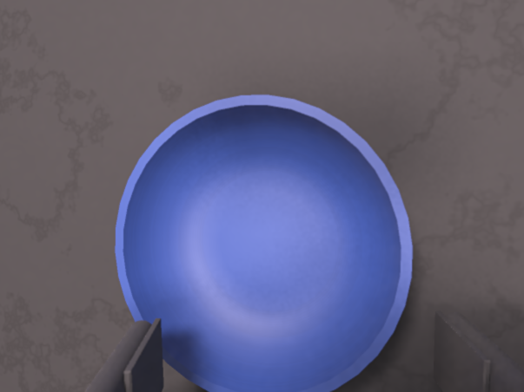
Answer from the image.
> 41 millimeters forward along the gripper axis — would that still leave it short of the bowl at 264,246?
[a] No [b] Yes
a
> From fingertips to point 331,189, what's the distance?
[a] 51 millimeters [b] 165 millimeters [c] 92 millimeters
a
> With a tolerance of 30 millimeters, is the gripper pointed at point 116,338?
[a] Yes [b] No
b
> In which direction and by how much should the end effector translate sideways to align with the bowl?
11 millimeters to the left.
